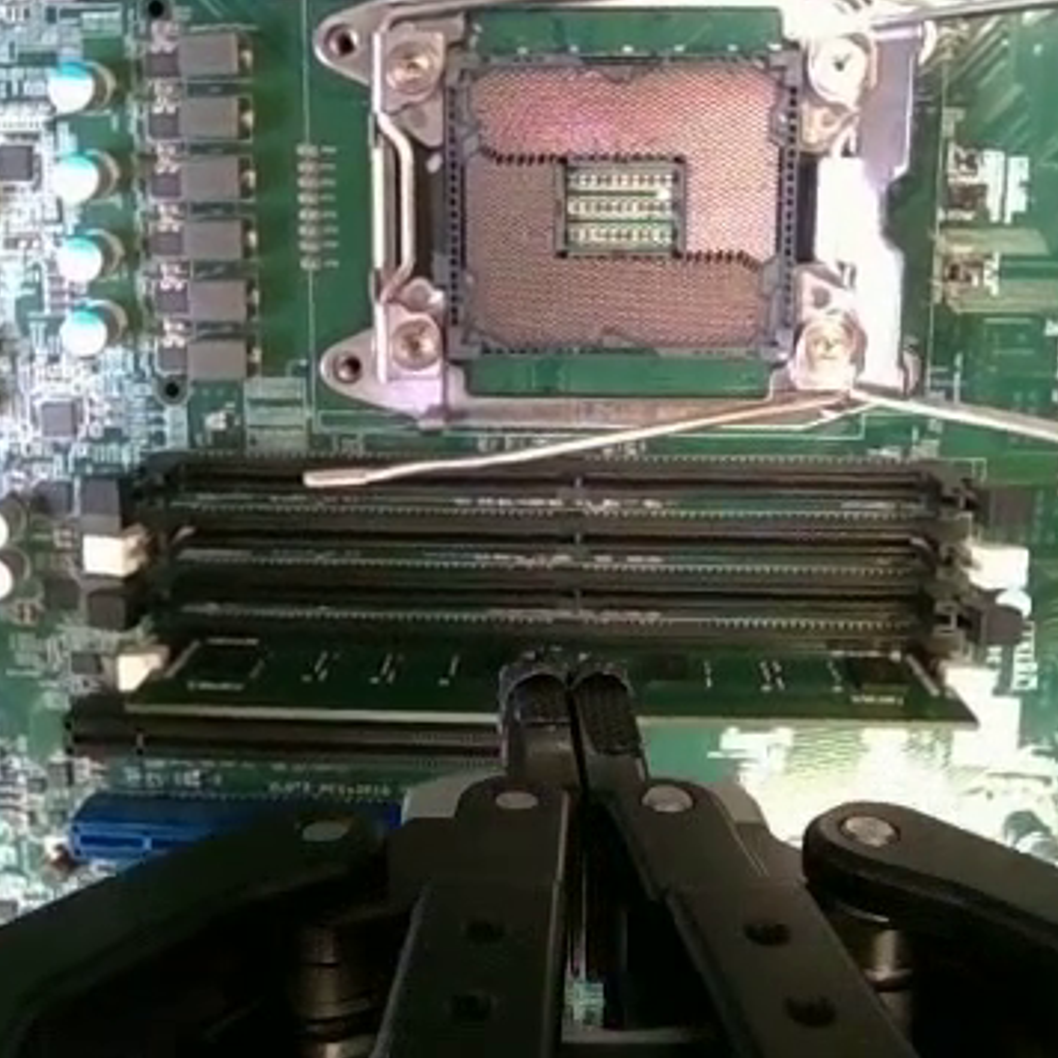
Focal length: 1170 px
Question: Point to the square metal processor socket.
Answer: column 622, row 203

